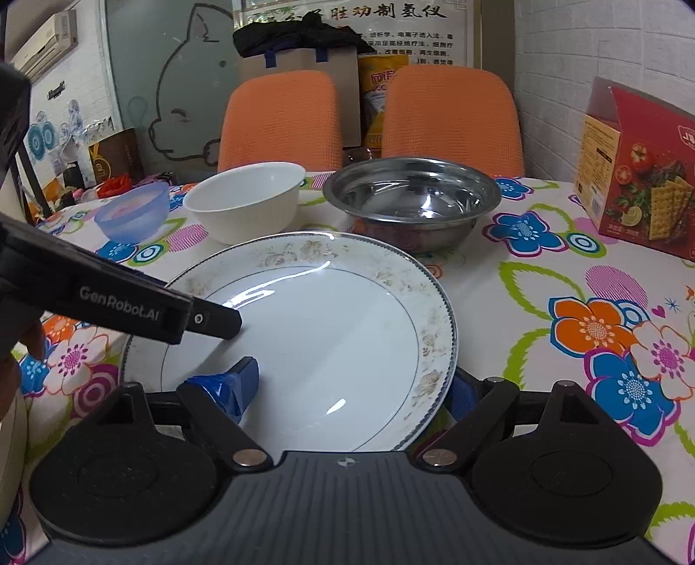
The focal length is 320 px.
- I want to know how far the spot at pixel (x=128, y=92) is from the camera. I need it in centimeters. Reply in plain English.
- The distance from the camera to the spot at pixel (x=128, y=92) is 120.7 cm.
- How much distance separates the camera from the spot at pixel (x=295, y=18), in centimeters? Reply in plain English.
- The camera is separated from the spot at pixel (x=295, y=18) by 95.2 cm.
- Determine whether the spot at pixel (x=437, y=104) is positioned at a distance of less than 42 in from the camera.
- Yes
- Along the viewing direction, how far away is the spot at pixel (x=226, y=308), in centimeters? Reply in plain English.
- The spot at pixel (x=226, y=308) sits 16.2 cm from the camera.
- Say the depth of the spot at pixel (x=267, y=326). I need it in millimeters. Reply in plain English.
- The depth of the spot at pixel (x=267, y=326) is 194 mm.
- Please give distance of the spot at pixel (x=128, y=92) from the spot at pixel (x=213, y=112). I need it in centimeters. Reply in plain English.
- As the crow flies, the spot at pixel (x=128, y=92) to the spot at pixel (x=213, y=112) is 58.4 cm.
